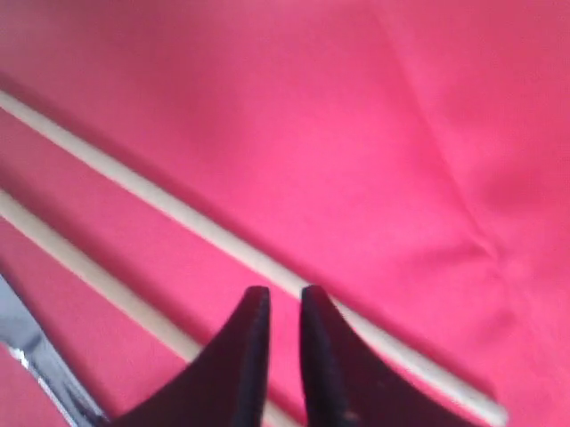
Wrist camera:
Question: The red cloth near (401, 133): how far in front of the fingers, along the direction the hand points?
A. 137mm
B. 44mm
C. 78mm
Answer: C

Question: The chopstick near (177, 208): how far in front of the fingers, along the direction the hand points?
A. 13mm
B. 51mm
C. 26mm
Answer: B

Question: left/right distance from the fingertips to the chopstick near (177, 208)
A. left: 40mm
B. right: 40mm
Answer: A

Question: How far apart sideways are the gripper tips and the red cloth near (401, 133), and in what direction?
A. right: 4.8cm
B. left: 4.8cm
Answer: A

